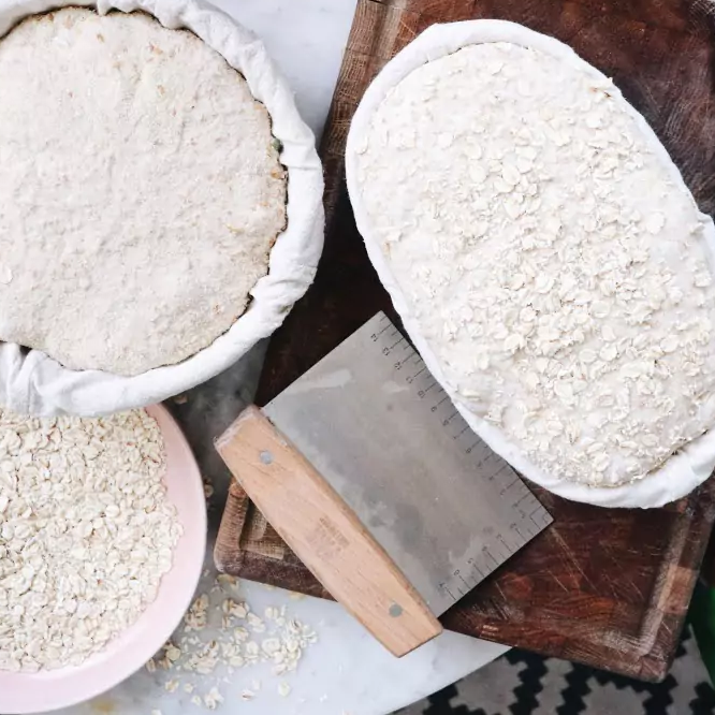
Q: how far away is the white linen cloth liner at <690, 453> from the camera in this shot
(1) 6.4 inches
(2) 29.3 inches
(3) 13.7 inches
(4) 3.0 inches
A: (2)
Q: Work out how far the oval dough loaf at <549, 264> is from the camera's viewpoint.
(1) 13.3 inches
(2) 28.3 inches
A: (2)
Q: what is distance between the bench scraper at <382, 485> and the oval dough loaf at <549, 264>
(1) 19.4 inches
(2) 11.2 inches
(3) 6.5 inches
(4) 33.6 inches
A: (3)
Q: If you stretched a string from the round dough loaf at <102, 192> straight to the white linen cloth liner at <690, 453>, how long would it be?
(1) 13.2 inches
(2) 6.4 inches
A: (1)
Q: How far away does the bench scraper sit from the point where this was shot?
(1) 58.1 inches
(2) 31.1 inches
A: (2)
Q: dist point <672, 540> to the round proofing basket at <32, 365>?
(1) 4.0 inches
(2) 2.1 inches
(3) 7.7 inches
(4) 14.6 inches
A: (4)
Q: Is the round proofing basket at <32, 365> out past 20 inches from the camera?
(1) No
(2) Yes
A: (2)
